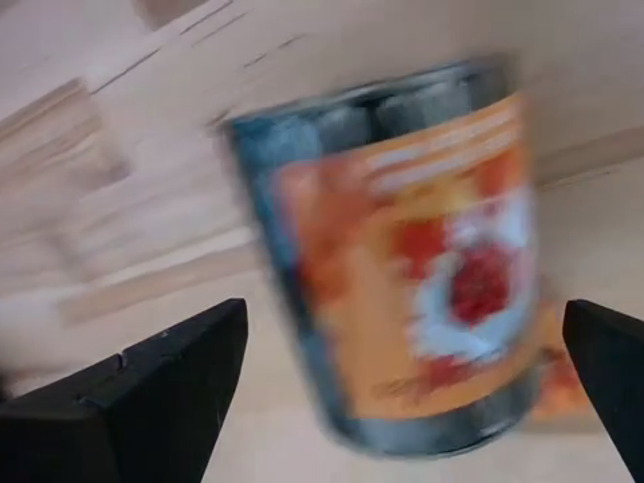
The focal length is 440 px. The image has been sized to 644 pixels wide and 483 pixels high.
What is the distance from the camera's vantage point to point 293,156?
9.3 cm

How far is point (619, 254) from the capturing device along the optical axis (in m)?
0.142

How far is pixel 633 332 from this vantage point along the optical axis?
0.076 m

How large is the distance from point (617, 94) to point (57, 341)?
0.981 ft

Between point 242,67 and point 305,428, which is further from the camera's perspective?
point 305,428

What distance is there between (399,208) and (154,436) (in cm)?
6.0

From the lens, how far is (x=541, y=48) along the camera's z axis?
12.7 centimetres

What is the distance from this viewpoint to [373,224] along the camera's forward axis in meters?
0.092

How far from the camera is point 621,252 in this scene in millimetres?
142

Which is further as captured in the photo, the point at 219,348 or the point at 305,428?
the point at 305,428

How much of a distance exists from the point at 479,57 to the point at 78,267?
0.697 feet

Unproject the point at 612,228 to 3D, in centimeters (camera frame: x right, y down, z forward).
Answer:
(10.0, -0.4, 14.0)

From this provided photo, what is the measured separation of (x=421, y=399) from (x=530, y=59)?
10.6 cm

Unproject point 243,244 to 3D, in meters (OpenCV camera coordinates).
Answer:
(-0.034, 0.002, 0.193)

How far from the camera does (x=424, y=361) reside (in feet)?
0.330

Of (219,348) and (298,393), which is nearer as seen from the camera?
(219,348)

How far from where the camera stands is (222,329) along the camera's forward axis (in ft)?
0.303
